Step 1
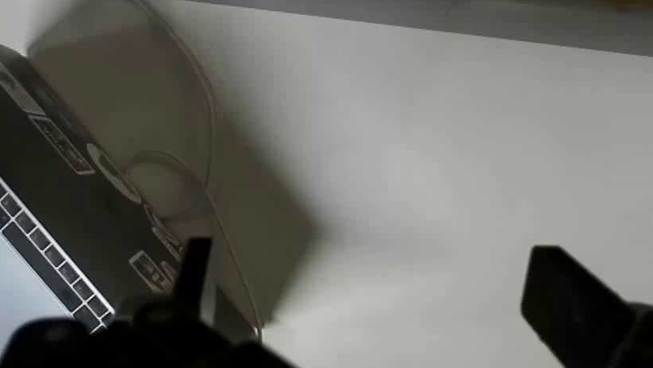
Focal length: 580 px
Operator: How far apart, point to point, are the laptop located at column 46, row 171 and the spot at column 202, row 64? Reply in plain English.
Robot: approx 17.1 centimeters
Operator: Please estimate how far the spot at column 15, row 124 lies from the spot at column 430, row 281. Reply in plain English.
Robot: Approximately 32.1 centimeters.
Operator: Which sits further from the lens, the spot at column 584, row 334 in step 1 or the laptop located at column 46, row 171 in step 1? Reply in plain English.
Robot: I think the laptop located at column 46, row 171 in step 1.
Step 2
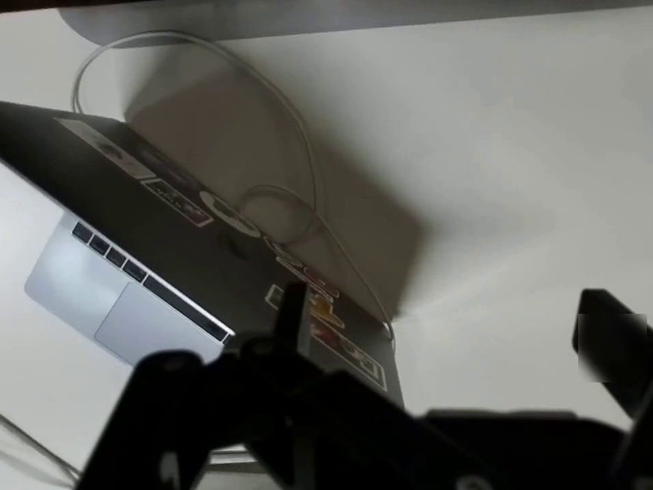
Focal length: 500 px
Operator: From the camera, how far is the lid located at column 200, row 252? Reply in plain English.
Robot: 31.6 centimeters.
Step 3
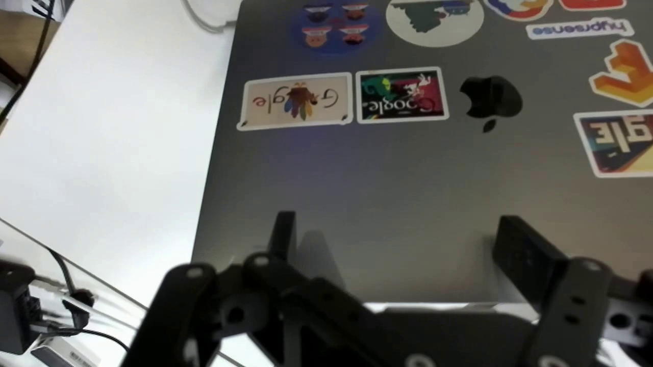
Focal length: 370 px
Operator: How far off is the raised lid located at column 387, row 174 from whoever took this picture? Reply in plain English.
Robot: 18.7 centimeters, roughly.
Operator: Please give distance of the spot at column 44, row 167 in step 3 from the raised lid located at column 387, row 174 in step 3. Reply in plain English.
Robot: Roughly 34.8 centimeters in a straight line.
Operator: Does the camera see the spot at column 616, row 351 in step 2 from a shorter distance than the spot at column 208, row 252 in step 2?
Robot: yes
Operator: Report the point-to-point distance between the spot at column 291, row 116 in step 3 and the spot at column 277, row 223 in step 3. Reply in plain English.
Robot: Looks like 8.6 centimeters.
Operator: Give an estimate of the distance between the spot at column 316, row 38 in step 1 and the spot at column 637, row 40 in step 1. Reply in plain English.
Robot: It comes to 22.1 centimeters.
